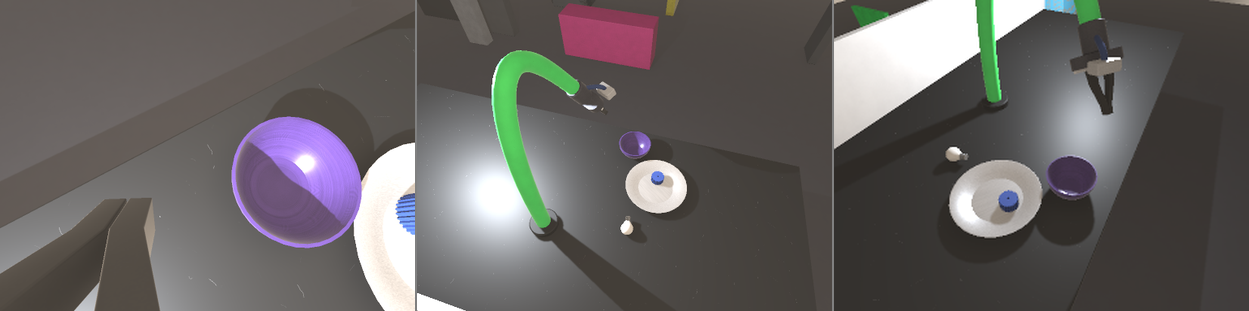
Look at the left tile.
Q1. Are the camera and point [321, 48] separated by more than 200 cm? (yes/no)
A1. no

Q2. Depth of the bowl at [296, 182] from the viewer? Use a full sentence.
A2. The distance between the camera and the bowl at [296, 182] comes out to 25.9 cm.

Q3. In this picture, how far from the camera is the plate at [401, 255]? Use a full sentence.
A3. The depth at the plate at [401, 255] is 24.3 cm.

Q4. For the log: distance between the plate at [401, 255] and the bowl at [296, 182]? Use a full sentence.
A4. The vector from the plate at [401, 255] to the bowl at [296, 182] has a length of 12.7 cm.

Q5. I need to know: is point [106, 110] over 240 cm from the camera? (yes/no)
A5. no

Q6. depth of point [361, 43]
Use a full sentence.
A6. In camera coordinates, point [361, 43] has a depth of 33.0 cm.

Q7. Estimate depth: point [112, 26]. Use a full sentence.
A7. The distance from the camera to point [112, 26] is 119.8 cm.

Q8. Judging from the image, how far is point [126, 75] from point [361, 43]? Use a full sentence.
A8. The Euclidean distance from point [126, 75] to point [361, 43] measures 100.6 cm.

